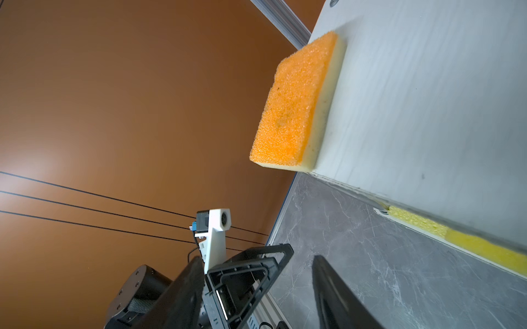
Query: Work out how long the orange sponge is. Measure in m.
Result: 0.118 metres
